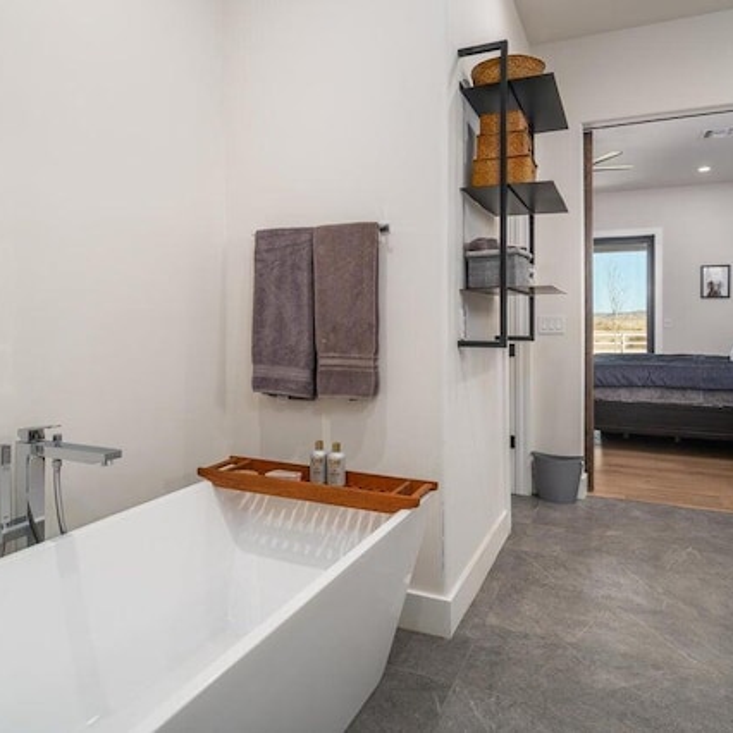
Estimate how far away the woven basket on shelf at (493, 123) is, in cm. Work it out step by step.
Endpoints: (478, 124), (526, 119)
Actual size ~ 18.8 cm
Size in the image = sqrt((526 - 478)**2 + (124 - 119)**2) = 48 px
Focal length ~ 580 px
Depth = focal length * actual size / size in the image = 580 * 18.8 / 48 = 227.2 cm
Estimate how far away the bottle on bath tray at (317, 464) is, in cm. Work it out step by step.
Endpoints: (318, 440), (318, 484)
Actual size ~ 15.4 cm
Size in the image = 484 - 440 = 44 px
Depth = focal length * actual size / size in the image = 580 * 15.4 / 44 = 203.0 cm
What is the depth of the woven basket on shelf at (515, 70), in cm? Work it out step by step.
Endpoints: (470, 75), (544, 61)
Actual size ~ 29.2 cm
Size in the image = sqrt((544 - 470)**2 + (75 - 61)**2) = 75 px
Depth = focal length * actual size / size in the image = 580 * 29.2 / 75 = 225.8 cm
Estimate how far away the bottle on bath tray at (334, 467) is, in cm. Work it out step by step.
Endpoints: (336, 442), (335, 486)
Actual size ~ 15.2 cm
Size in the image = sqrt((336 - 335)**2 + (486 - 442)**2) = 44 px
Depth = focal length * actual size / size in the image = 580 * 15.2 / 44 = 200.4 cm
